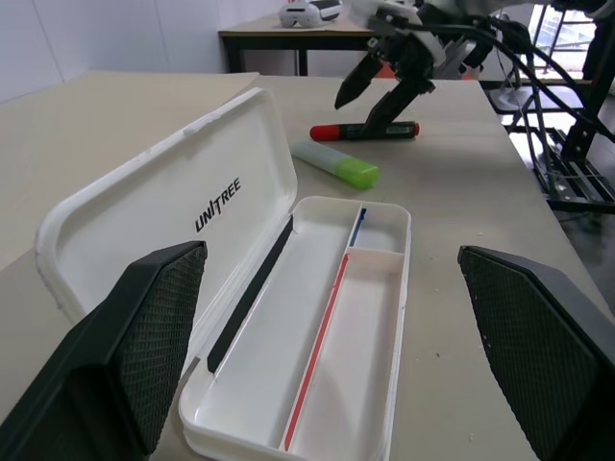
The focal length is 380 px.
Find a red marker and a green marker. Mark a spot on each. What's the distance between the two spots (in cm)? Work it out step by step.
Red marker: pixel (400, 130), depth: about 42.5 cm
Green marker: pixel (349, 168), depth: about 34.2 cm
Difference across the image: about 8.8 cm
Depth difference = 42.5 - 34.2 = 8.3 cm
Total distance = sqrt(difference across the image^2 + depth difference^2) = sqrt(8.8^2 + 8.3^2) = 12.1 cm
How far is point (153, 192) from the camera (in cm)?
15.1
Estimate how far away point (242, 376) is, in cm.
17.5
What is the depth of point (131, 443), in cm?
6.4
